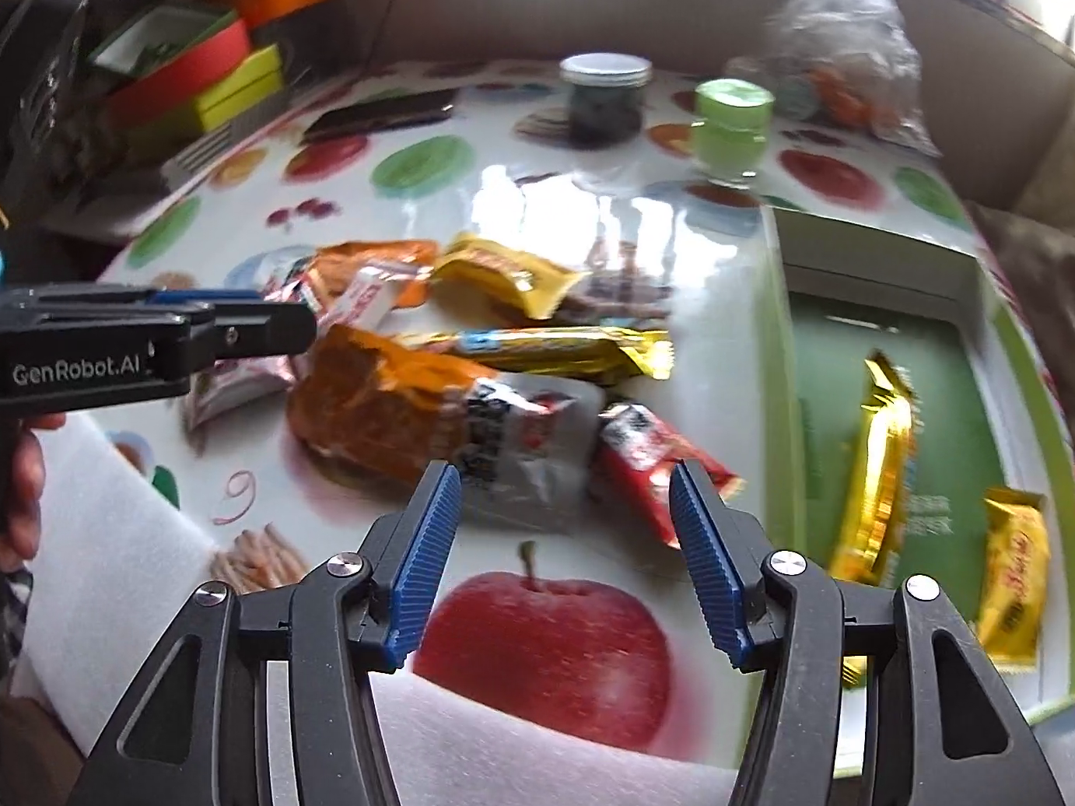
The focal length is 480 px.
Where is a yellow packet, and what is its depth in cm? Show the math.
Pixel: (525, 282)
Edges: (498, 300), (516, 249)
Apparent size = √((516 − 498)² + (300 − 249)²) = 54 px
Physical size ≈ 2.6 cm
Distance from the camera = focal length × physical size ÷ apparent size = 480 × 2.6 ÷ 54 = 23.1 cm
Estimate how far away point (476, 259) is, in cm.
23.0
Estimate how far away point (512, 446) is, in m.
0.162
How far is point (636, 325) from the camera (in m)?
0.221
